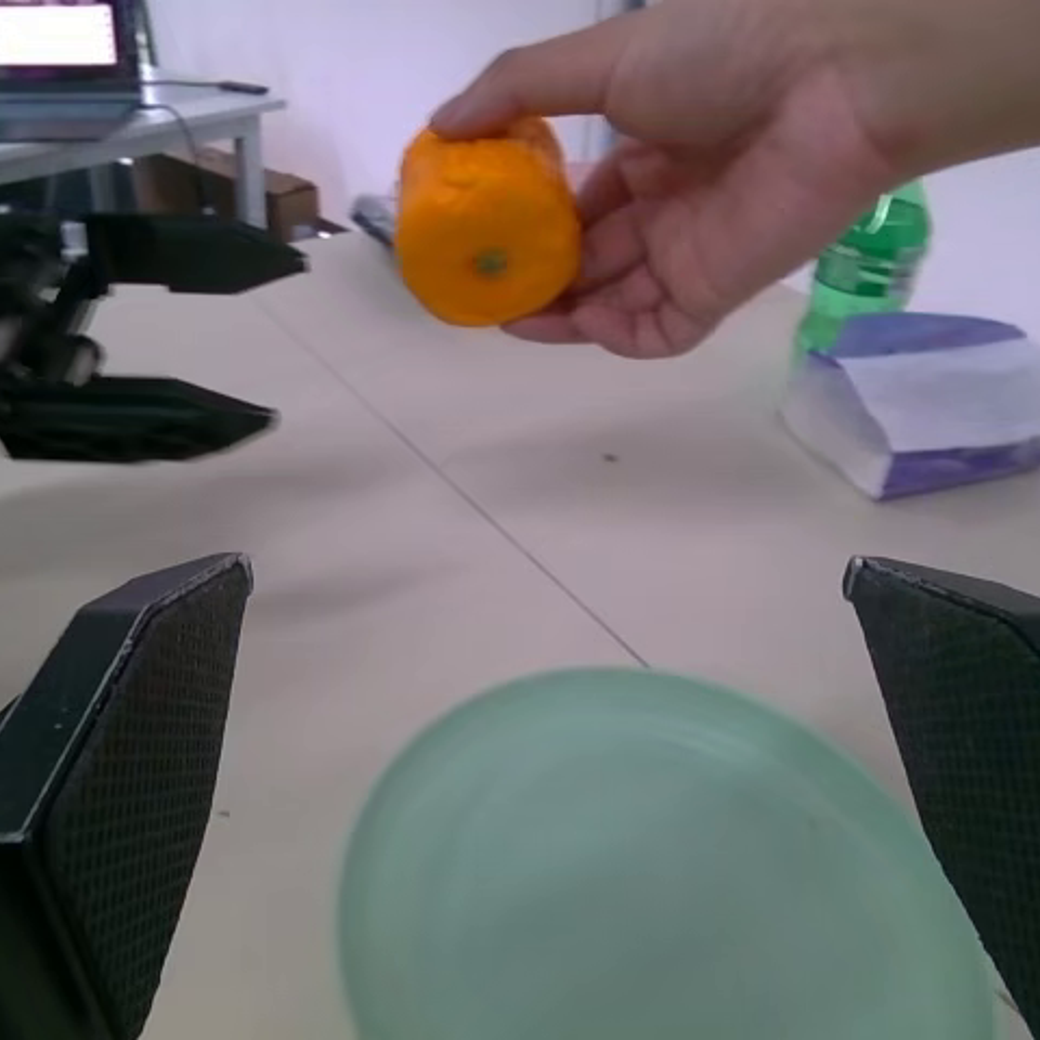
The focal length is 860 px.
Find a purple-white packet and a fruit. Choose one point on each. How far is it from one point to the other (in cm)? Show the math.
Purple-white packet: pixel (928, 401), depth ≈ 47.7 cm
Fruit: pixel (488, 222), depth ≈ 25.8 cm
Difference across the image ≈ 26.6 cm
Depth difference = 47.7 - 25.8 = 21.9 cm
Total distance = √(difference across the image² + depth difference²) = √(26.6² + 21.9²) = 34.5 cm
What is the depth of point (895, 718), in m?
0.10
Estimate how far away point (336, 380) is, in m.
0.60
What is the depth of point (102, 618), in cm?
7.7
